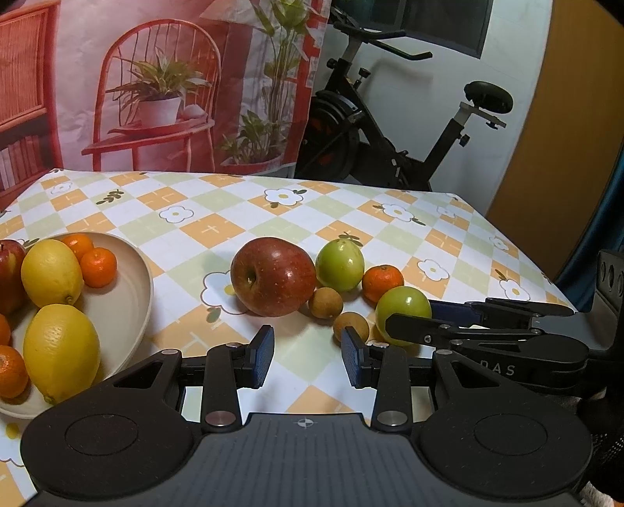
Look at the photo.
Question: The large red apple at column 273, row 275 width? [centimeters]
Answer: 6.0

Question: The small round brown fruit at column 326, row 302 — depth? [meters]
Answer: 0.230

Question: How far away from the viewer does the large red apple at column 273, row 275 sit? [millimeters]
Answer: 202

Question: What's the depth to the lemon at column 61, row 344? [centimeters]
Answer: 11.7

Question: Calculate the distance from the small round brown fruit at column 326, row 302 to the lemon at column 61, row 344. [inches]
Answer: 7.6

